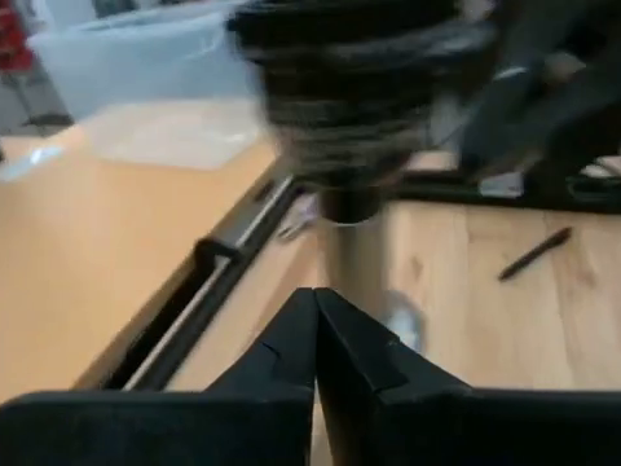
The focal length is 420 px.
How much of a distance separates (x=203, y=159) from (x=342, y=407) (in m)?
0.765

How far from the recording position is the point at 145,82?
0.702 meters

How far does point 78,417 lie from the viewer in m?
0.033

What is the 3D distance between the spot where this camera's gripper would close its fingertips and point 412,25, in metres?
0.080

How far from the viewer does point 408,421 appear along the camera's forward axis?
5.1cm

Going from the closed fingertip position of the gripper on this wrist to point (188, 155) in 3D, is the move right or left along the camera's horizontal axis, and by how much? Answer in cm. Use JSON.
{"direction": "left", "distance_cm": 23.8}

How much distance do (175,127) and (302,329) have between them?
0.755m

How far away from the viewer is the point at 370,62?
115mm

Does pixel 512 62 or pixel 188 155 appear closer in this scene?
pixel 512 62

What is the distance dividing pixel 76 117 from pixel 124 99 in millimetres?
148

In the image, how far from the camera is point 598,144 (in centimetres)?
20.1

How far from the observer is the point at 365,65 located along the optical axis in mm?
115

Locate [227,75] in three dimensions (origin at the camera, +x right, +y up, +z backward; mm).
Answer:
(-145, 271, -715)

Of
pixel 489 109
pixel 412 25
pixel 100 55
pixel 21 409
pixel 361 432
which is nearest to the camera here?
pixel 21 409

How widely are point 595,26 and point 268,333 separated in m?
0.213

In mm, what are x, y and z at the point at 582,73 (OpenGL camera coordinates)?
(124, 73, -200)

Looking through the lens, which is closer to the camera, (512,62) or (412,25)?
(412,25)

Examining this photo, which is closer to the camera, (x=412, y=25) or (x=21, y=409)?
(x=21, y=409)

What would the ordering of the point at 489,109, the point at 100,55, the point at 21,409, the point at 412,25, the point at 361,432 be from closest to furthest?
the point at 21,409, the point at 361,432, the point at 412,25, the point at 489,109, the point at 100,55

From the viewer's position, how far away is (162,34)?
0.637 metres

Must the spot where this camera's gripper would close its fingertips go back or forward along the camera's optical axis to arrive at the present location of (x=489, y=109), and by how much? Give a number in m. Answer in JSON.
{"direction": "forward", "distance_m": 0.090}

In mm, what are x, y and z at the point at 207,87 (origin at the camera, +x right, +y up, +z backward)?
(-177, 248, -705)

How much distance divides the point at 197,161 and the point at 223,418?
0.805 meters

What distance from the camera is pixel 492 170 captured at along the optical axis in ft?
0.634

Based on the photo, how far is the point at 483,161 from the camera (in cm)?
19.1

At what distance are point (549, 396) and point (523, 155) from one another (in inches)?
7.15

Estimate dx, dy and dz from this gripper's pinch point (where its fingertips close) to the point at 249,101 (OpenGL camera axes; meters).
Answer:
(-0.117, 0.264, -0.666)
